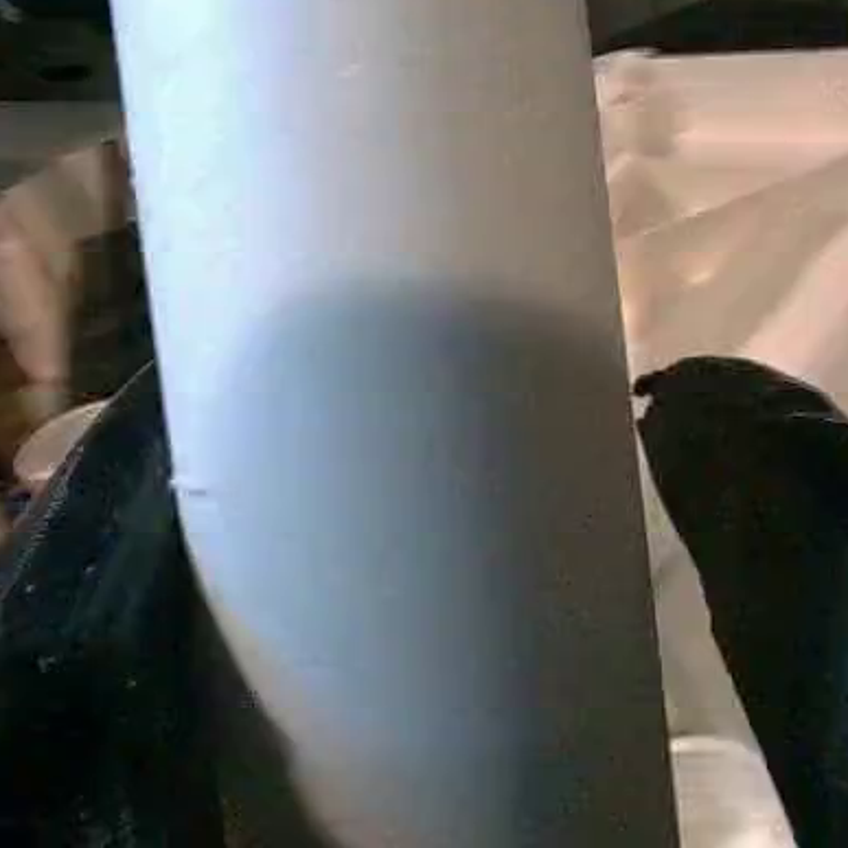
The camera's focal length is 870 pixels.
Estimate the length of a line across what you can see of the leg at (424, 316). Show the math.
True span ≈ 4.1 cm
Endpoints: (156, 347), (617, 295)
Apparent span = √((617 − 156)² + (347 − 295)²) = 464 px
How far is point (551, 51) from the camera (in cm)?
7.2
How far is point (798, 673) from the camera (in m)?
0.074
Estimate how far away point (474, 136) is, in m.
0.069
